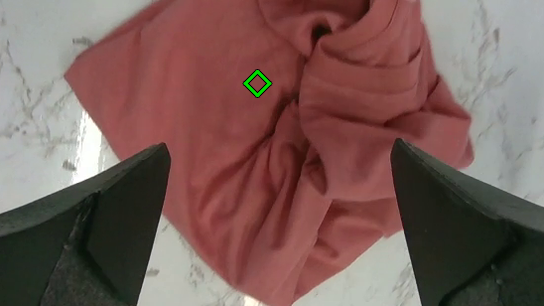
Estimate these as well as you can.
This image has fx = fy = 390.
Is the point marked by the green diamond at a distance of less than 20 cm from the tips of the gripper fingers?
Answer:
Yep
